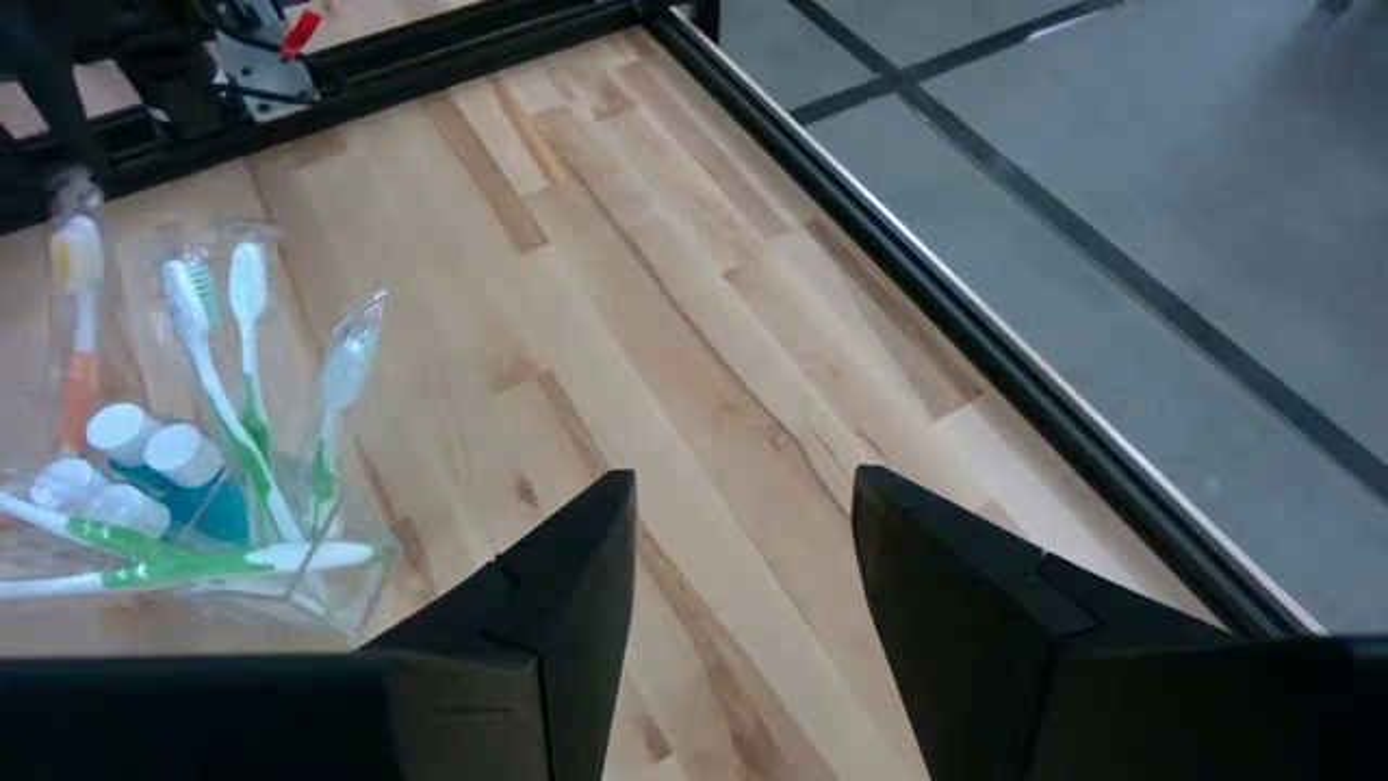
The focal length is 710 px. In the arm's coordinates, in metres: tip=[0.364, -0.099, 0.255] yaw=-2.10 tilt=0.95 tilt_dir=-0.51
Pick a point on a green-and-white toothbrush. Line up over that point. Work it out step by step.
Green-and-white toothbrush: at (152, 575)
Where the gripper would land: (731, 744)
Offset right in the picture ~ -0.226 m
Offset up in the picture ~ 0.045 m
Picture right, in the arm's axes = (cos(yaw), sin(yaw)) = (cos(-2.10), sin(-2.10)) = (-0.505, -0.863)
Picture up, in the arm's axes = (-sin(yaw), cos(yaw)) = (0.863, -0.505)
Move = offset right * picture right + offset up * picture up = -0.226 * (-0.505, -0.863) + 0.045 * (0.863, -0.505) = (0.153, 0.172) m
Target = tip + move = (0.364, -0.099) + (0.153, 0.172) = (0.517, 0.073) m
Length of the move = sqrt(0.153**2 + 0.172**2) = 0.230 m
Lined up before the move (within 0.02 m)? 0.230 >= 0.02, so no
